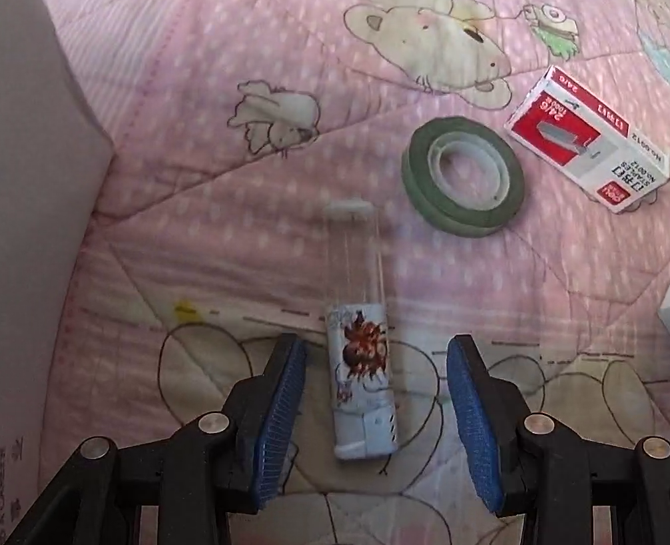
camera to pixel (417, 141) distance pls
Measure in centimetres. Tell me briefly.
Pixel (417, 141) has a depth from the camera of 14.2 centimetres.
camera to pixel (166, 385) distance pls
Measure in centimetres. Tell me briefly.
Pixel (166, 385) has a depth from the camera of 11.8 centimetres.
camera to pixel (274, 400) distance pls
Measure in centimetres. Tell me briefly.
Pixel (274, 400) has a depth from the camera of 9.1 centimetres.
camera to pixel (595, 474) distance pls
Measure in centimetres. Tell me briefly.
Pixel (595, 474) has a depth from the camera of 6.3 centimetres.
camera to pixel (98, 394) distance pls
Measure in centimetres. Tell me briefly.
Pixel (98, 394) has a depth from the camera of 11.3 centimetres.
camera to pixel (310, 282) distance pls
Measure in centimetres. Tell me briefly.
Pixel (310, 282) has a depth from the camera of 13.2 centimetres.
